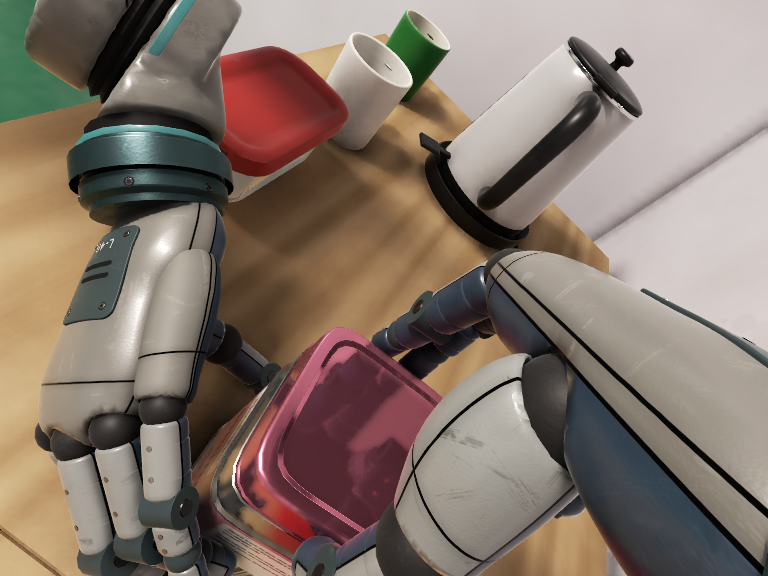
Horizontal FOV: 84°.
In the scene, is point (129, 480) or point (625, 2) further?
point (625, 2)

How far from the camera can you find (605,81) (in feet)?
1.420

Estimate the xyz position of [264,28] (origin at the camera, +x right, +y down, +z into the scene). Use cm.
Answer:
(-28.9, -62.8, 104.0)

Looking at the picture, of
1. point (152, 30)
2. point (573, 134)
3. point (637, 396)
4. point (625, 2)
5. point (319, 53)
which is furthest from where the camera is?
point (625, 2)

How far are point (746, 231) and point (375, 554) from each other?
0.739 metres

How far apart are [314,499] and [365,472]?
2.3 cm

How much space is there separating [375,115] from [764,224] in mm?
555

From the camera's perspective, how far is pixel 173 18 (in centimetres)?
17.3

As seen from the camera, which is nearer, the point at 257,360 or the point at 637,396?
the point at 637,396

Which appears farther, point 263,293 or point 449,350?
point 263,293

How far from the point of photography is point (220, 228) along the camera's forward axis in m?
0.188

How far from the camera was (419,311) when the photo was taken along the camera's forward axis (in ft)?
0.534

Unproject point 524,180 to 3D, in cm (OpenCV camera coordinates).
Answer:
(14.6, -11.2, 44.7)

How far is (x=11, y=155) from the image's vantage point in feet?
0.909

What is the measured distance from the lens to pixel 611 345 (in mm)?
71

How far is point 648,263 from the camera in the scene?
0.748 m

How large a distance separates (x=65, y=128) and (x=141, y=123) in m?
0.195

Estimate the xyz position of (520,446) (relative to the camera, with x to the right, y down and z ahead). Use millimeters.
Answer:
(24, 28, 75)

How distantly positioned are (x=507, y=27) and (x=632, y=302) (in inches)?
37.00

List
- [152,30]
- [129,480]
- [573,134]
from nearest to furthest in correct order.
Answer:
[129,480] → [152,30] → [573,134]

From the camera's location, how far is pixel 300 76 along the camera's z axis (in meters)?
0.405

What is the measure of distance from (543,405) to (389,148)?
527mm

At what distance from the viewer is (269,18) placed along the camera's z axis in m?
1.022
